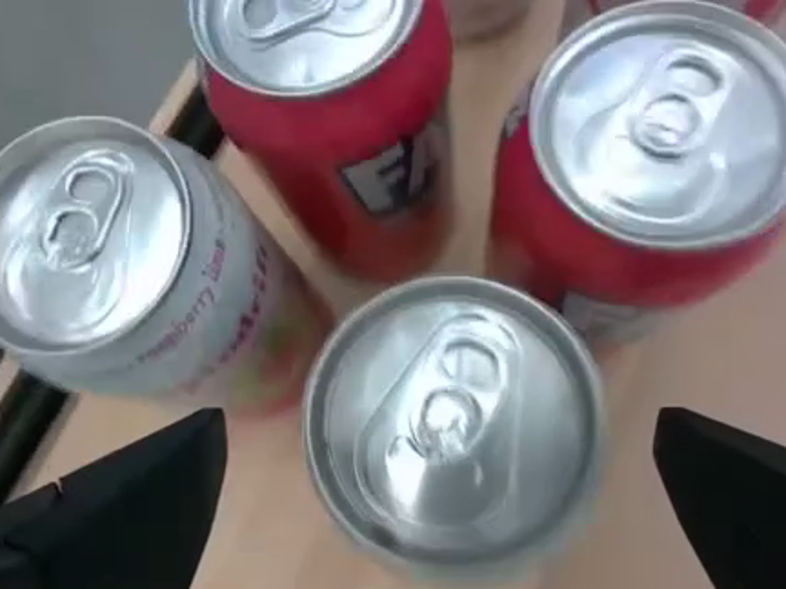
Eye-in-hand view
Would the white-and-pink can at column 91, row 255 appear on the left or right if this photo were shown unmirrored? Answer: Left
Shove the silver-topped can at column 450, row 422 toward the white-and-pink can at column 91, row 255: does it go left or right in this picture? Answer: Left
